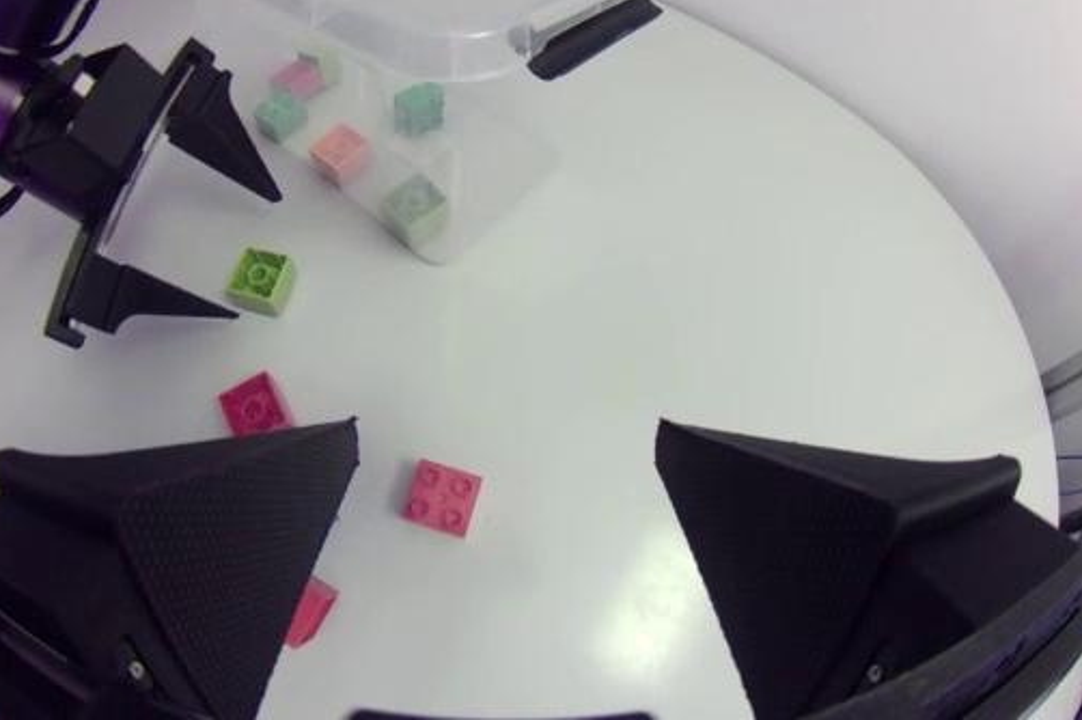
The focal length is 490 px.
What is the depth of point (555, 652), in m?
0.204
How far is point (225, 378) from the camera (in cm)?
24.6
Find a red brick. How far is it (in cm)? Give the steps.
Position in the image: (442, 496)
Opposite edges: (408, 487), (472, 508)
Size in pixels = √((472 - 408)² + (508 - 487)²) = 67 px
Physical size ≈ 3.2 cm
Distance = focal length × physical size / size in pixels = 490 × 3.2 / 67 = 23.4 cm
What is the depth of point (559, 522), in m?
0.237
